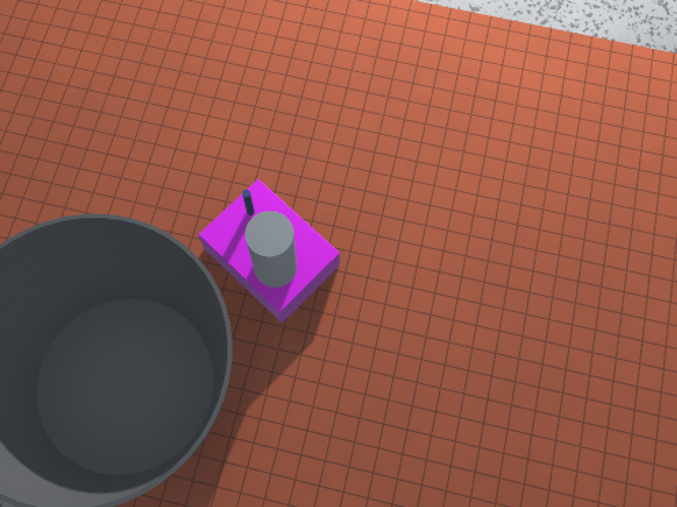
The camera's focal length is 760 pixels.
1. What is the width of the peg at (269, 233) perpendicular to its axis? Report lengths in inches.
1 inch.
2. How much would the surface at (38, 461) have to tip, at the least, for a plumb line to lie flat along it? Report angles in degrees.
13 degrees.
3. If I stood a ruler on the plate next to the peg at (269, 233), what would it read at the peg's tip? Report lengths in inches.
2 inches.
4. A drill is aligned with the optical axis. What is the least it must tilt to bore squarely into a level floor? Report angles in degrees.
19 degrees.
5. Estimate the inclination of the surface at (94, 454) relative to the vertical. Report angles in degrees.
90 degrees.
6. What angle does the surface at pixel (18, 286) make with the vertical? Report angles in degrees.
12 degrees.
